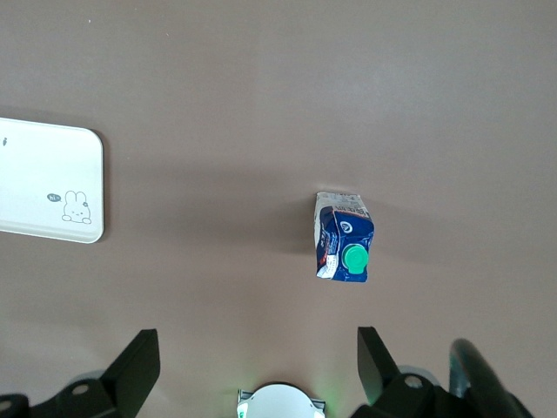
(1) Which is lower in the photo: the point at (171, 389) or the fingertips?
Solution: the point at (171, 389)
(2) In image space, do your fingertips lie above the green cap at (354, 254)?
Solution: no
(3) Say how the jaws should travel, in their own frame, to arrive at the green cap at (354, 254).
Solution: right: 4.1 in, down: 1.0 in and forward: 9.9 in
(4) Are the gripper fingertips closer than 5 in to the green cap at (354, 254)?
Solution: no
